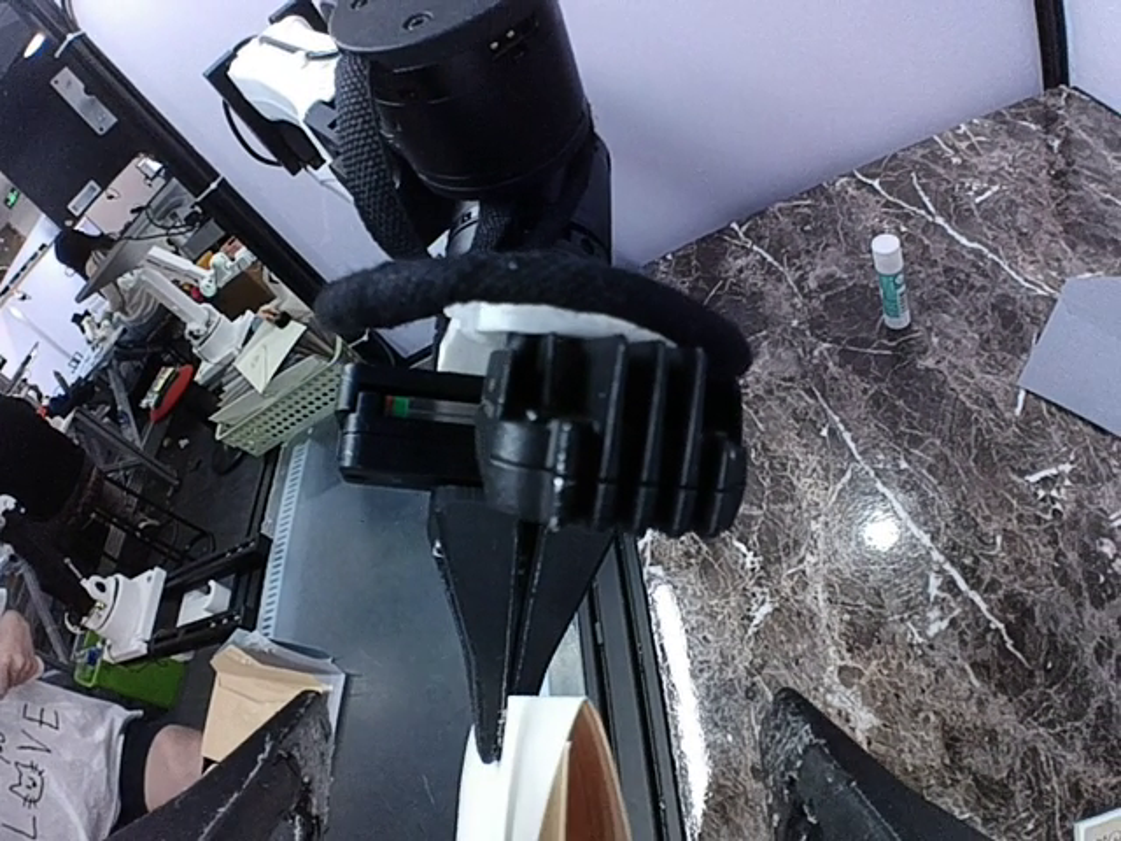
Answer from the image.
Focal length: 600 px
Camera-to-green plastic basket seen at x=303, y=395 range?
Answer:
80.2 cm.
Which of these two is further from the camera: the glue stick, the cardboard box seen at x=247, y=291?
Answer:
The cardboard box.
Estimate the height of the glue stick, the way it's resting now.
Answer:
8.7 cm.
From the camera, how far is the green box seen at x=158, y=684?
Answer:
179.0 cm.
